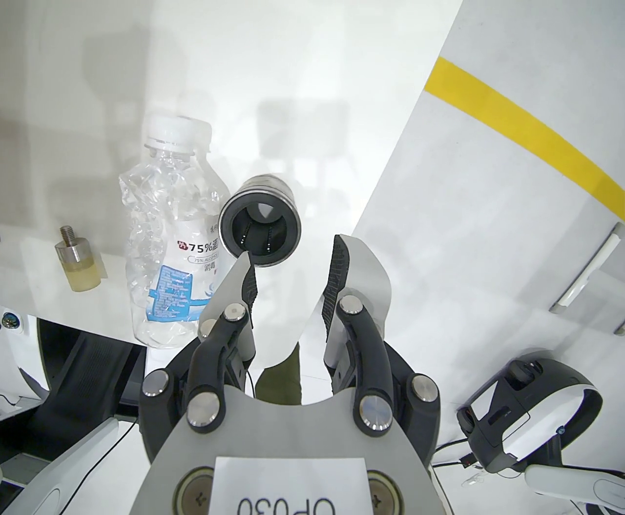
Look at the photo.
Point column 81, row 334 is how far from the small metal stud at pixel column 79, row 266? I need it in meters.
About 0.656 metres.
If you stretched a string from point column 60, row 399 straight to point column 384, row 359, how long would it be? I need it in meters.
Looks like 0.903 metres.
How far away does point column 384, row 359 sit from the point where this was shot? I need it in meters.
0.070 metres.
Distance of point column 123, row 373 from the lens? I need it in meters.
Its depth is about 0.668 metres.
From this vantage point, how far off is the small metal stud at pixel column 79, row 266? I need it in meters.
Its depth is about 0.210 metres.
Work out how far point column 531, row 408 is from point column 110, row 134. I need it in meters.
Around 1.738 metres, point to point.
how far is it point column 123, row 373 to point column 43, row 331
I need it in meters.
Approximately 0.231 metres.
